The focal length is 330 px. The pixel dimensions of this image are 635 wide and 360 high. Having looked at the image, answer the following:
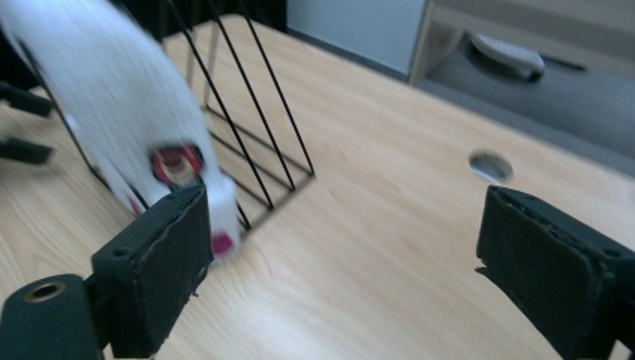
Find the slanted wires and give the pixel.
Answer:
[256, 107]

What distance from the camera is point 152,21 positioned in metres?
1.491

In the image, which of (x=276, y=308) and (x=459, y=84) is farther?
(x=459, y=84)

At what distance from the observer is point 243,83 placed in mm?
477

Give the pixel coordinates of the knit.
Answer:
(113, 96)

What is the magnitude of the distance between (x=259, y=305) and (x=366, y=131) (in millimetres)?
247

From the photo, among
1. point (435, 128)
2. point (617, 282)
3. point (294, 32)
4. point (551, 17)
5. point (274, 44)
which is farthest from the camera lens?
point (294, 32)

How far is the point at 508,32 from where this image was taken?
117.4 cm

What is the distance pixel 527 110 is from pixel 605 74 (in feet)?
2.070

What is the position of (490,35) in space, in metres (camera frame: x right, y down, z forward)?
(0.658, -0.549, 1.217)

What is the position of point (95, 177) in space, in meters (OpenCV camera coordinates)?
(-0.240, -0.003, 0.350)

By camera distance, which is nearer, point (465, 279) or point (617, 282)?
point (617, 282)

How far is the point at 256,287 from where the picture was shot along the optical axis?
0.897 ft

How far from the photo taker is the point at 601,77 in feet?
5.421

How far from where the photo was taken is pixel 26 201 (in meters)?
0.326

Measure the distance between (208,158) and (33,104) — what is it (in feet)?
1.006

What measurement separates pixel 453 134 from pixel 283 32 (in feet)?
4.252

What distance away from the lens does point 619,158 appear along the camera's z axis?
4.110 feet

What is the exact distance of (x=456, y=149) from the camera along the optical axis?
1.292 feet
